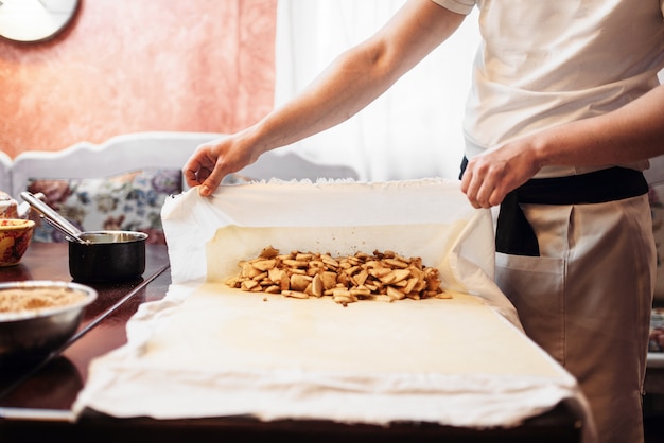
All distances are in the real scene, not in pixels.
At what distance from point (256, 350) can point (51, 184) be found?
2.43m

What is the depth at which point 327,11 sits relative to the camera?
9.32ft

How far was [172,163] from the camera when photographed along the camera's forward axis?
303cm

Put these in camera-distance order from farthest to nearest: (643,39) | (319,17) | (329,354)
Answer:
(319,17), (643,39), (329,354)

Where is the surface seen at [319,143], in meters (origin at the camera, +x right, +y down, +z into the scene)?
(-0.07, -0.42, 2.98)

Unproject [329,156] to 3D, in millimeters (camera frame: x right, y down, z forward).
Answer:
(-14, -351, 2984)

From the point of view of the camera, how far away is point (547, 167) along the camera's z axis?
4.00ft

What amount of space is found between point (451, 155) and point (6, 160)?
2447 mm

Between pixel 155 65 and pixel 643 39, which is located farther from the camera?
pixel 155 65

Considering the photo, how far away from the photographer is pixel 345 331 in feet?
2.82

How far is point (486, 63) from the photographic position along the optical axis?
134 cm

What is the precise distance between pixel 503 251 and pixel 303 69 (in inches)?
75.5

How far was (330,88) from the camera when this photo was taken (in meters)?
1.38

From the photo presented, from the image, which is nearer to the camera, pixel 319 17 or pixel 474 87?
pixel 474 87

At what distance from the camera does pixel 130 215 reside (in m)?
2.81

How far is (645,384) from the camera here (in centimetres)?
212

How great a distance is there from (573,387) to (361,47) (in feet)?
3.26

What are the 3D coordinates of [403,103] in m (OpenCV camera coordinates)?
(0.37, -0.61, 2.88)

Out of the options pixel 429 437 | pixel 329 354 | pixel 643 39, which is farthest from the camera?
pixel 643 39

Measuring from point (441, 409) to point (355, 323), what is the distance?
0.31m

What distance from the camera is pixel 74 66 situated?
2.98 metres

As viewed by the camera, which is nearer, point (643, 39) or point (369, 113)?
point (643, 39)

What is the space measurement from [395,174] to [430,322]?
2.08m
